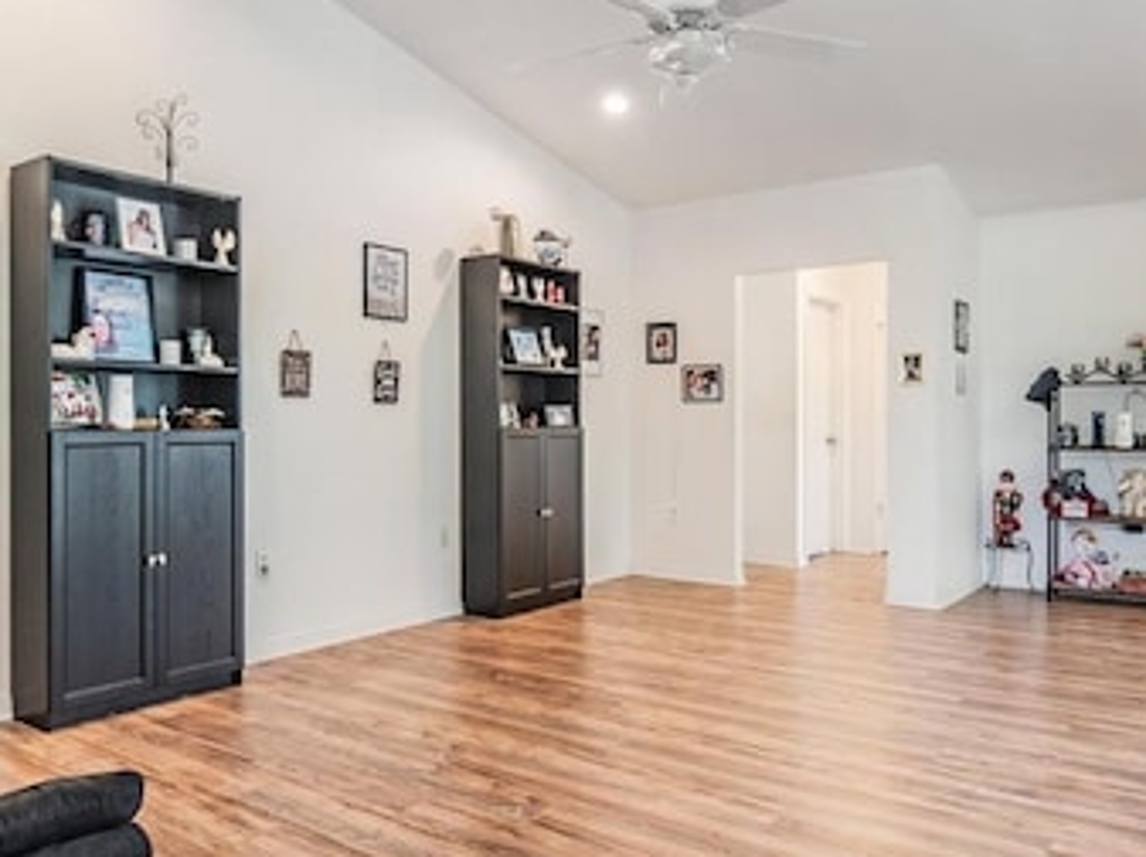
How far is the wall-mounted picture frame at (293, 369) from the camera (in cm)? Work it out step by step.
Endpoints: (295, 331), (295, 399)
Real size ≈ 34.9 cm
Apparent size = 399 - 331 = 68 px
Focal length ≈ 1000 px
Distance = focal length × real size / apparent size = 1000 × 34.9 / 68 = 513.2 cm
